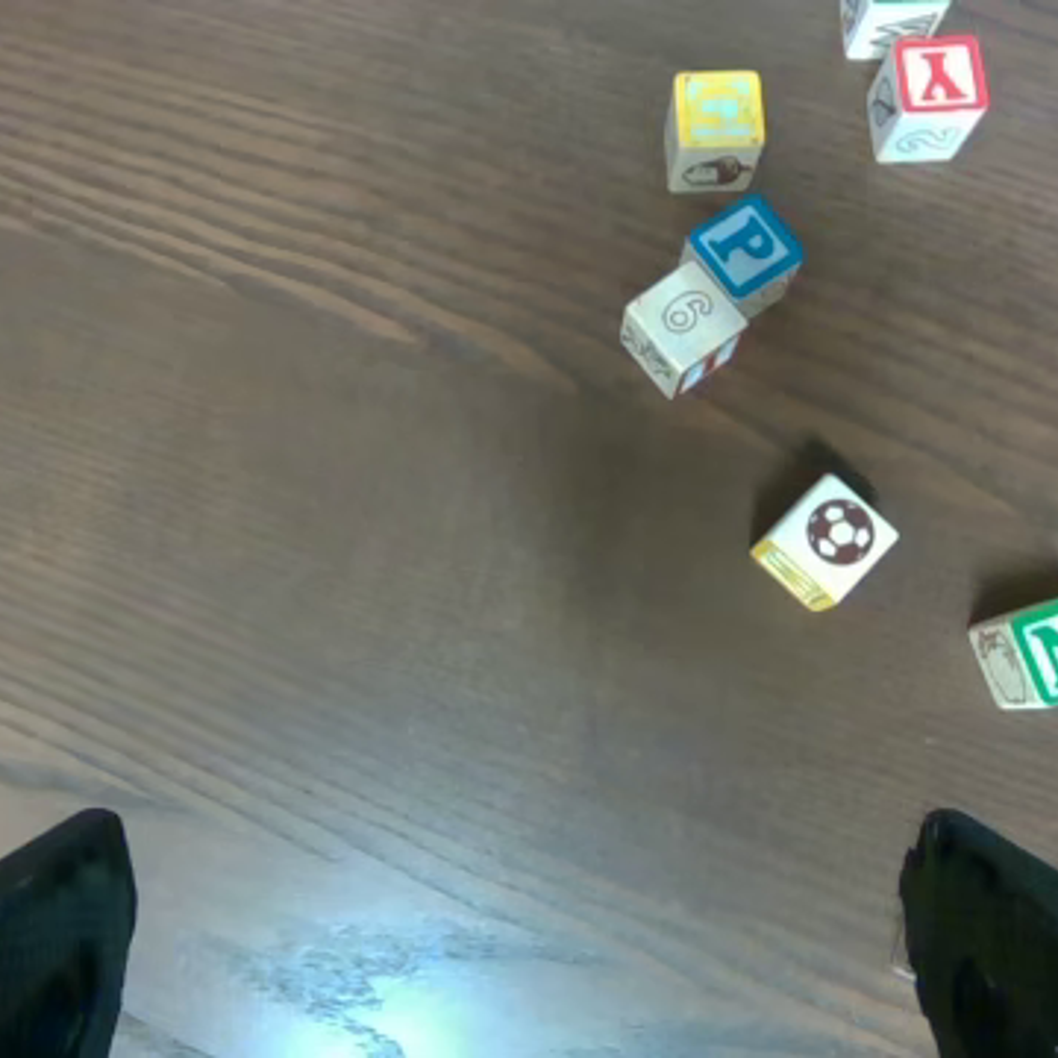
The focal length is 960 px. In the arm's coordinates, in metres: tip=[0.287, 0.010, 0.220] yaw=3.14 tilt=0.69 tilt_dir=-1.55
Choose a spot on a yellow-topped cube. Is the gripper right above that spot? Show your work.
Yellow-topped cube: pixel (715, 119)
Spot straight below the gripper: (514, 789)
Offset right in the image ≈ 0.070 m
Offset up in the image ≈ 0.230 m
Image right, in the arm's axes = (cos(yaw), sin(yaw)) = (cos(3.14), sin(3.14)) = (-1.000, 0.002)
Image up, in the arm's axes = (-sin(yaw), cos(yaw)) = (-0.002, -1.000)
Move = offset right × image right + offset up × image up = 0.070 × (-1.000, 0.002) + 0.230 × (-0.002, -1.000) = (-0.070, -0.230) m
New position = tip + move = (0.287, 0.010) + (-0.070, -0.230) = (0.217, -0.220) m
Distance to move = √((-0.070)² + (-0.230)²) = 0.240 m
Lined up (within 0.02 m)? 0.240 ≥ 0.02, so no
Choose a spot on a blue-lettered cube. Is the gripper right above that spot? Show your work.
Blue-lettered cube: pixel (747, 248)
Spot straight below the gripper: (514, 789)
Offset right in the image ≈ 0.079 m
Offset up in the image ≈ 0.179 m
Image right, in the arm's axes = (cos(yaw), sin(yaw)) = (cos(3.14), sin(3.14)) = (-1.000, 0.002)
Image up, in the arm's axes = (-sin(yaw), cos(yaw)) = (-0.002, -1.000)
Move = offset right × image right + offset up × image up = 0.079 × (-1.000, 0.002) + 0.179 × (-0.002, -1.000) = (-0.079, -0.179) m
New position = tip + move = (0.287, 0.010) + (-0.079, -0.179) = (0.208, -0.169) m
Distance to move = √((-0.079)² + (-0.179)²) = 0.196 m
Lined up (within 0.02 m)? 0.196 ≥ 0.02, so no
